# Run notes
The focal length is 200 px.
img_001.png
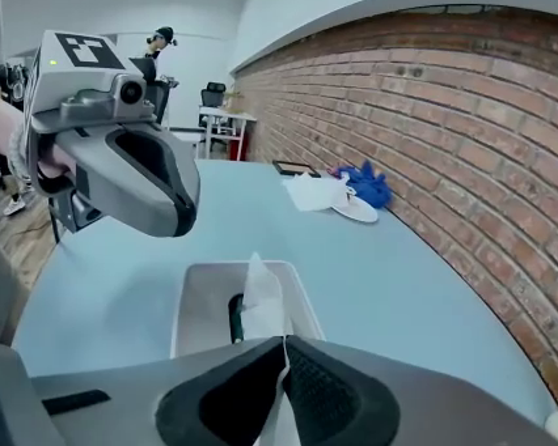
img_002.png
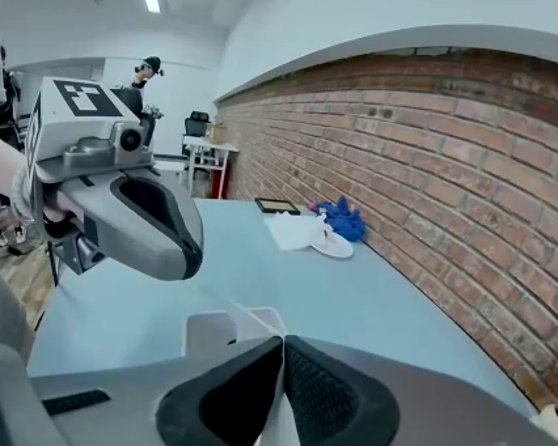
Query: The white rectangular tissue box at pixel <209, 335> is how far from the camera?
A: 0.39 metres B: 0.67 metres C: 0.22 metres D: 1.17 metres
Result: C
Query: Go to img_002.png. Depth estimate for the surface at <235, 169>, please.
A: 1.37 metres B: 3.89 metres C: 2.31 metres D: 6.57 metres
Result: C
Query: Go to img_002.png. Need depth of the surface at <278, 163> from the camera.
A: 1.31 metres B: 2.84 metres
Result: A
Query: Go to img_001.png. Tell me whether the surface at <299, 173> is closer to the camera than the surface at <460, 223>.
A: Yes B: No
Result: B
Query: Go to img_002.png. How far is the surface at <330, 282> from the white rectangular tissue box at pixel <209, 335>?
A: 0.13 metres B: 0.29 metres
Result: B
